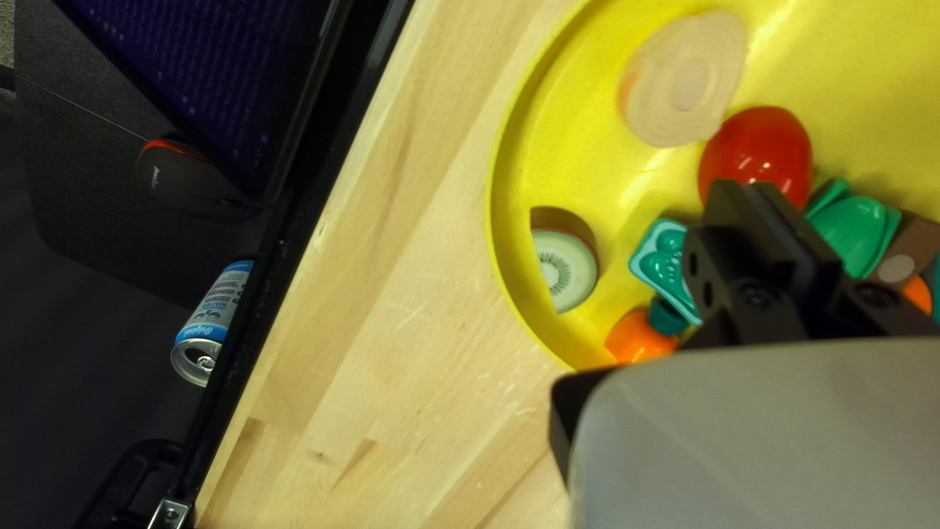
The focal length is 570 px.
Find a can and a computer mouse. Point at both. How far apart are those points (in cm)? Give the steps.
Can: at (204, 331), depth ≈ 48.6 cm
Computer mouse: at (182, 179), depth ≈ 49.4 cm
Offset in the image plane ≈ 13.2 cm
Depth offset = 49.4 − 48.6 = 0.8 cm
Distance = √(offset in the image plane² + depth offset²) = √(13.2² + 0.8²) = 13.2 cm
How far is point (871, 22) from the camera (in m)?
0.22
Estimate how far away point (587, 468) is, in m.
0.07
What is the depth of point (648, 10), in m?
0.22
